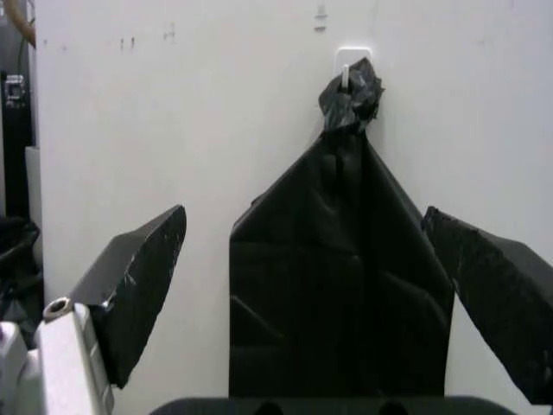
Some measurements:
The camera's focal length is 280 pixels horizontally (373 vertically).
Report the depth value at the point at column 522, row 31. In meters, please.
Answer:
~0.304 m
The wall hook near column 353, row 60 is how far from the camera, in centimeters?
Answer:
~37.9 cm
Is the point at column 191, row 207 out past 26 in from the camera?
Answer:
No
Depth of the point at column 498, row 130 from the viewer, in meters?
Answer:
~0.319 m
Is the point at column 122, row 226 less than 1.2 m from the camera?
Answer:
Yes
